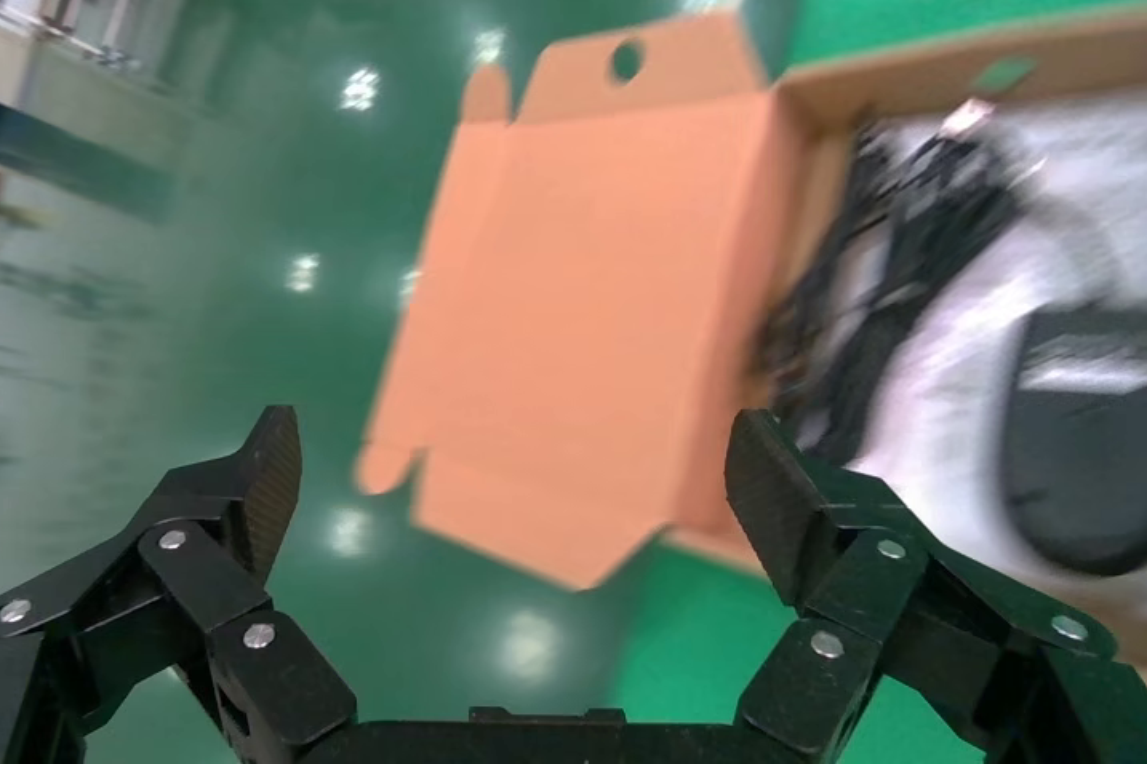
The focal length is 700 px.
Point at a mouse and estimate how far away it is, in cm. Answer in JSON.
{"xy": [1083, 461], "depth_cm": 26.0}
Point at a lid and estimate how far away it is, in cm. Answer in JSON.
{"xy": [594, 283], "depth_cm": 40.5}
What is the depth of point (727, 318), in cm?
34.6
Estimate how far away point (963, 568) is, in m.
0.103
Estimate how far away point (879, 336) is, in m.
0.314
